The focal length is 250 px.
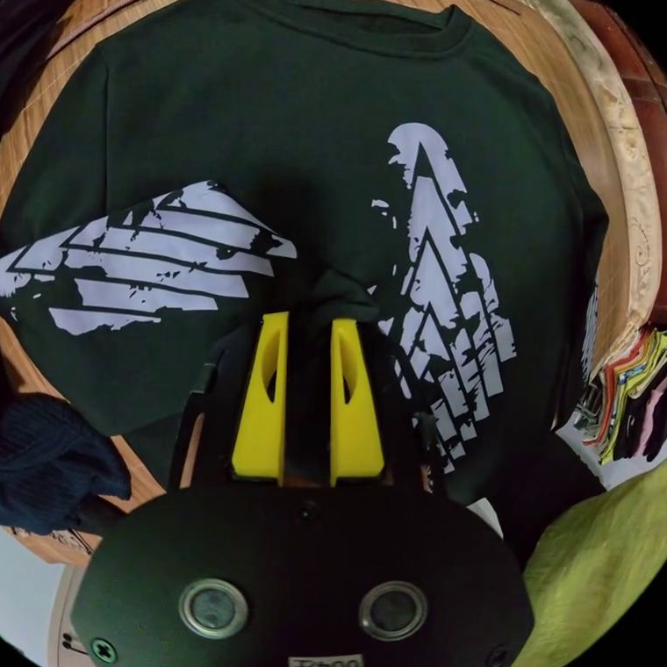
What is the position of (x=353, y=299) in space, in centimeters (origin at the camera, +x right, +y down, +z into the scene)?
(1.6, -2.7, 19.5)

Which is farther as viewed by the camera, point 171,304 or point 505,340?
point 505,340

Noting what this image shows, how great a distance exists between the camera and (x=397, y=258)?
0.20 metres

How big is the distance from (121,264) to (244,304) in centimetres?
9.9

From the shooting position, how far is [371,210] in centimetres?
17.8

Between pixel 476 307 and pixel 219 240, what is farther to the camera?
pixel 476 307

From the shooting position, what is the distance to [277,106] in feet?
0.43

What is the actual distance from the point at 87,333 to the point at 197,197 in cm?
12.9

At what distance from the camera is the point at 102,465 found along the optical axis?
0.581ft

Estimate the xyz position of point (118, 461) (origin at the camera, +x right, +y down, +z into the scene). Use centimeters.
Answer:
(-24.4, 15.4, 19.3)

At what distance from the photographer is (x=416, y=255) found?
0.663 feet

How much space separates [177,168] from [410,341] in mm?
247

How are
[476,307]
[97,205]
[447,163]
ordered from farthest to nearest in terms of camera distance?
[476,307], [447,163], [97,205]

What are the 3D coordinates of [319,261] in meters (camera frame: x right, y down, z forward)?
(-0.011, -0.055, 0.183)

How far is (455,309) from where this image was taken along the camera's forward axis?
0.23 meters

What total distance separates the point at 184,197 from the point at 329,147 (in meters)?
0.11

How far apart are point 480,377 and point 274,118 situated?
0.34 m

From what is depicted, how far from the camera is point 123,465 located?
0.20m

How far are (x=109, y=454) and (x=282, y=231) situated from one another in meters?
0.30

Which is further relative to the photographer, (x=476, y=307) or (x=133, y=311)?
(x=476, y=307)

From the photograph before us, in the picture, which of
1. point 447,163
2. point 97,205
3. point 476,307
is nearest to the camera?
point 97,205

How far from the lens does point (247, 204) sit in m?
0.15

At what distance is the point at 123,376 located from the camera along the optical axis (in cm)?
14.6
